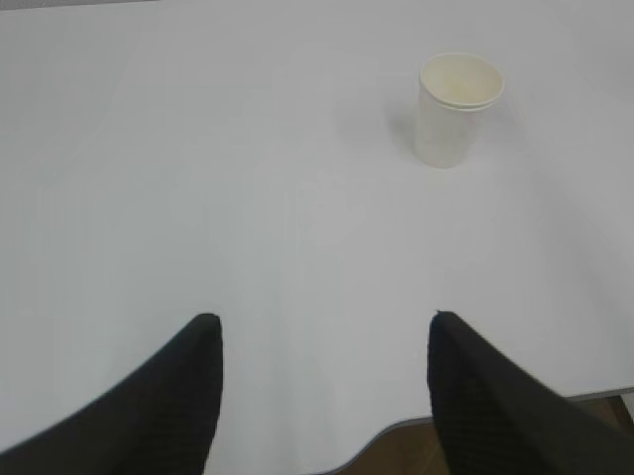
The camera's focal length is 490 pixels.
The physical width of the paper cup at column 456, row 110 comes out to six centimetres.
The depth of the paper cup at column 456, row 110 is forty-one centimetres.
